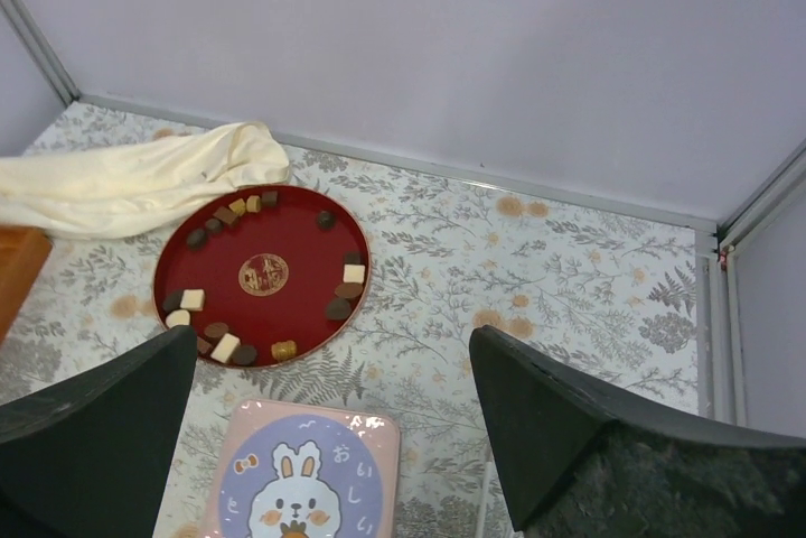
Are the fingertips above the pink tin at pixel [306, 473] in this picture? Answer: Yes.
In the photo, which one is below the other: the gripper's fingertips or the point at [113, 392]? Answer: In the photo, the point at [113, 392] is below the gripper's fingertips.
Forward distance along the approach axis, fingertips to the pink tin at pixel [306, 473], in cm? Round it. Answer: The pink tin at pixel [306, 473] is 8 centimeters ahead.
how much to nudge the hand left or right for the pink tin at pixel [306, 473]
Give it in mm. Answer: Close to 29 millimeters to the left.
